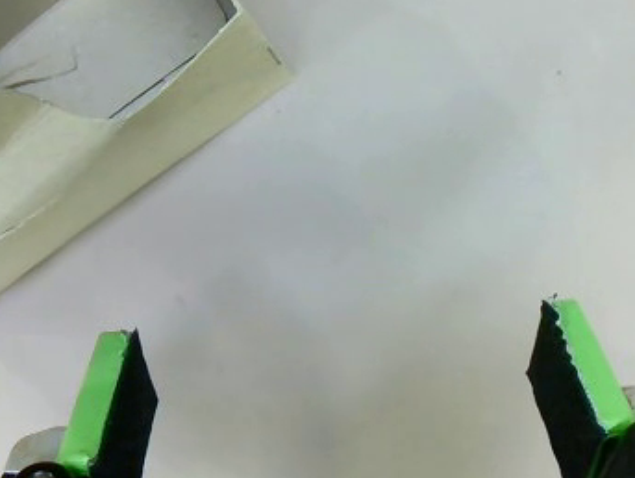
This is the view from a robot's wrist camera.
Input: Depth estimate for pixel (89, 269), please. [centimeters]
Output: around 25.1 cm
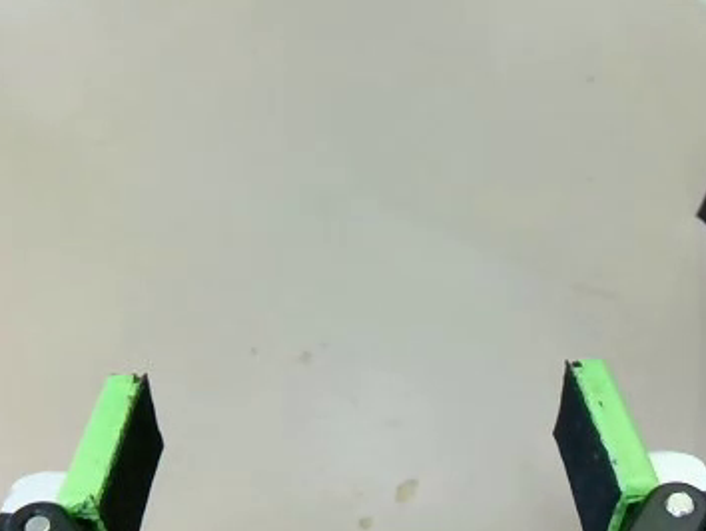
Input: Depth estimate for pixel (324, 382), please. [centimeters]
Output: around 33.2 cm
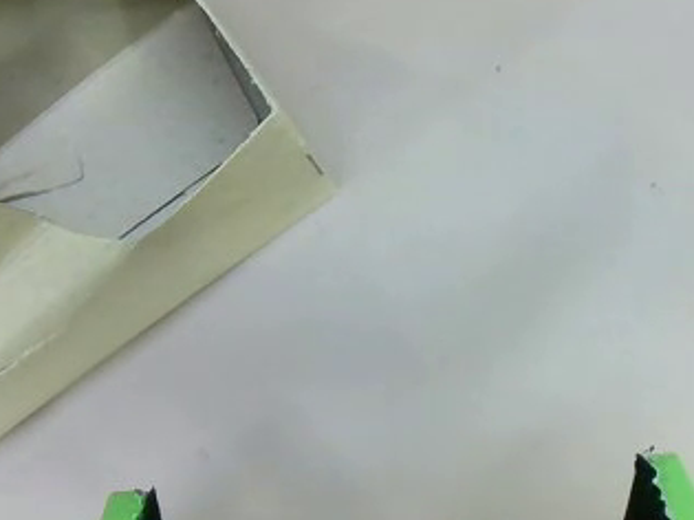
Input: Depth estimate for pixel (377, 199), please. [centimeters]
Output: around 24.2 cm
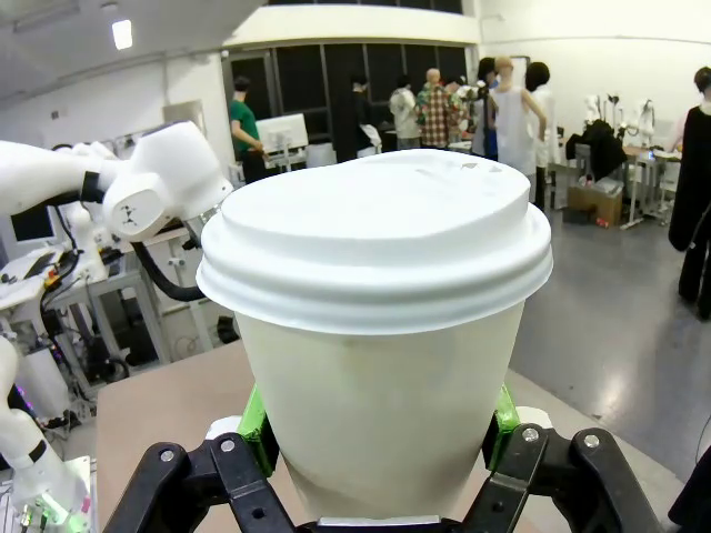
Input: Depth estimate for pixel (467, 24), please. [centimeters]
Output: around 665.5 cm
